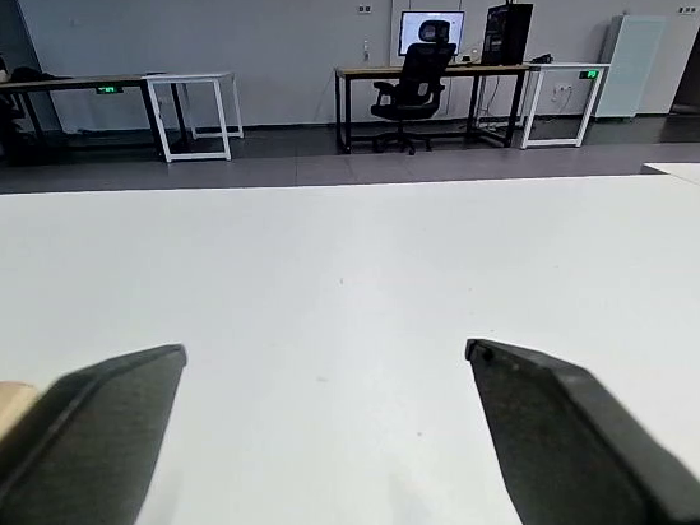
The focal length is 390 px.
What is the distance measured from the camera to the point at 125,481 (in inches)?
2.69

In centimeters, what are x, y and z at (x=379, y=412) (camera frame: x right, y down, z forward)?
(1.4, 7.0, 17.5)

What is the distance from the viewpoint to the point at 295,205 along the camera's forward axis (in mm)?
398

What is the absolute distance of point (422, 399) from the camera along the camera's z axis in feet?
0.60

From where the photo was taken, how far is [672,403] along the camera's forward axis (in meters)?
0.18

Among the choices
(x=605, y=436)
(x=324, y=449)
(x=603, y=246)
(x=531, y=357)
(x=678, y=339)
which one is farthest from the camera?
(x=603, y=246)

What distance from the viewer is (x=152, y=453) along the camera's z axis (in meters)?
0.08

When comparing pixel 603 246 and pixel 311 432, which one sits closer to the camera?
pixel 311 432

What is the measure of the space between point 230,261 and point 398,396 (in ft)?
0.58

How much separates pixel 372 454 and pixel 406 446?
0.049 feet

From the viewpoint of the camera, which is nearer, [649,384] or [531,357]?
[531,357]

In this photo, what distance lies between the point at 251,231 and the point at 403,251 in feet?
0.44

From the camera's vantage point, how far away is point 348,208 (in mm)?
391

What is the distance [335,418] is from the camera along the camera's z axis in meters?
0.17

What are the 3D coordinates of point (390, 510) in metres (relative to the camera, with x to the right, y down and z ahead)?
(0.015, 0.092, 0.134)

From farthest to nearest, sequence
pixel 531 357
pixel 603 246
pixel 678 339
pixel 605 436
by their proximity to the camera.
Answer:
pixel 603 246 > pixel 678 339 > pixel 531 357 > pixel 605 436

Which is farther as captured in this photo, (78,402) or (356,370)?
(356,370)

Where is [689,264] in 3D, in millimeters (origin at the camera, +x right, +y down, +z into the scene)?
(257, 2, 302)

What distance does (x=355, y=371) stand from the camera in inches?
7.76

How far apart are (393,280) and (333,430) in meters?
0.13

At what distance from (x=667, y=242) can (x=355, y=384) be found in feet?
1.01

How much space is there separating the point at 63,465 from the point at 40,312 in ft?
0.82

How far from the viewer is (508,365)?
0.08m
